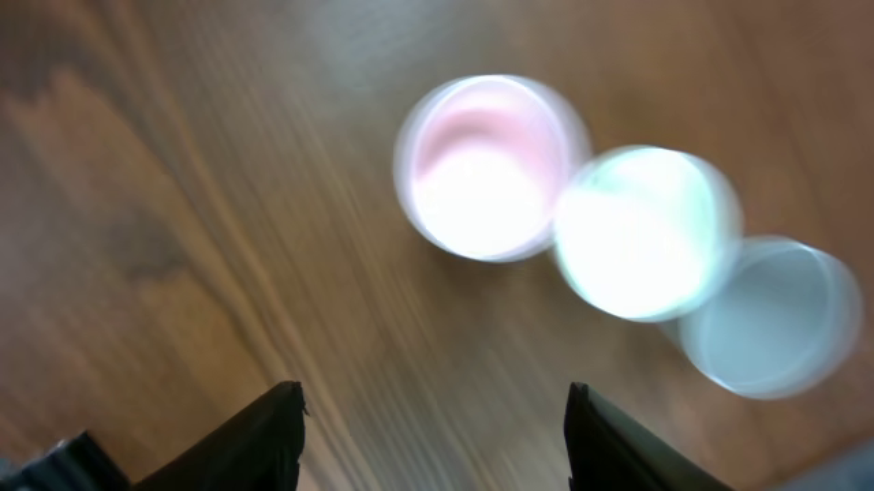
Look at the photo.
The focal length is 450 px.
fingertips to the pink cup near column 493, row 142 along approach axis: 7.7 inches
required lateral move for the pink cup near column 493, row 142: right
